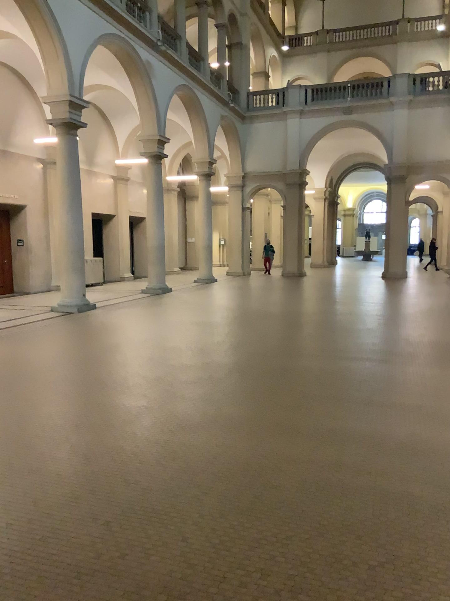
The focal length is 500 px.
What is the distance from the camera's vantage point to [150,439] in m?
3.89

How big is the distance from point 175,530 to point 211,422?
1.58 m

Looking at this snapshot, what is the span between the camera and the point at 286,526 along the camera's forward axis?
273cm

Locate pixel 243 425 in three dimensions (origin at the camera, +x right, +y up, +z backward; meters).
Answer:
(0.17, -1.10, -4.20)

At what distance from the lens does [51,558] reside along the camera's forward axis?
2.44 meters

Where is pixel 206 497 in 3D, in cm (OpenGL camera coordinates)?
(-11, -124, -303)

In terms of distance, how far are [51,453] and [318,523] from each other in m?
2.01

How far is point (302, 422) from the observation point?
4254mm

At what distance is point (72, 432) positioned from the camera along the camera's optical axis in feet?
13.3

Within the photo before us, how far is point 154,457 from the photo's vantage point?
3.56 metres

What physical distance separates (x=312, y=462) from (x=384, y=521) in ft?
2.58

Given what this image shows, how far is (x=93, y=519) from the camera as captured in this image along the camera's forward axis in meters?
2.80

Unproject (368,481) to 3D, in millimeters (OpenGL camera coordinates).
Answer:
(930, -1209, -3219)

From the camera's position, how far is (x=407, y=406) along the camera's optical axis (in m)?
4.60

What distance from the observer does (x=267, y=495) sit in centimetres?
306
